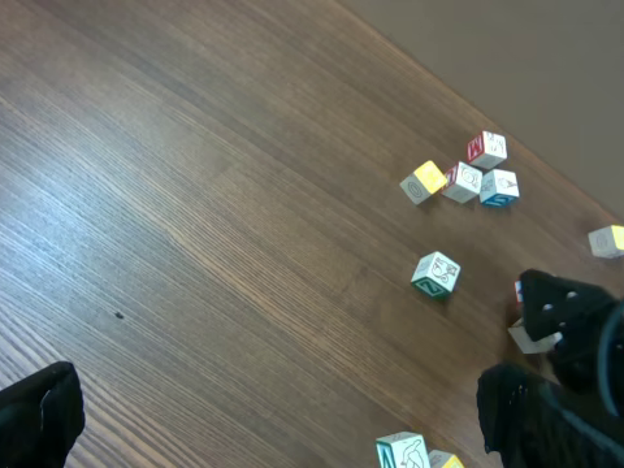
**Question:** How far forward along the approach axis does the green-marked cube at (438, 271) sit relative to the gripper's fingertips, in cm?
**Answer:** approx. 27.7 cm

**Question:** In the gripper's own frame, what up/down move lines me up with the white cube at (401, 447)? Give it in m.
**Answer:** 0.229 m down

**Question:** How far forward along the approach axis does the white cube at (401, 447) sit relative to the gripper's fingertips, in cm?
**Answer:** approx. 15.6 cm

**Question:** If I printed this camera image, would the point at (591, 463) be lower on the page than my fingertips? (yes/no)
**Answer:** yes

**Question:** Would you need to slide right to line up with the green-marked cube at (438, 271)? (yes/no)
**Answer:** yes

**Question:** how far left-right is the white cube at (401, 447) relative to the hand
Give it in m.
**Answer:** 0.091 m to the right

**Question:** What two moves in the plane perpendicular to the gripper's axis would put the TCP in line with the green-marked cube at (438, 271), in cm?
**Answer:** 14.4 cm to the right and 13.6 cm down

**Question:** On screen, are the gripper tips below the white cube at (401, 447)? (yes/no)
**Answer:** no

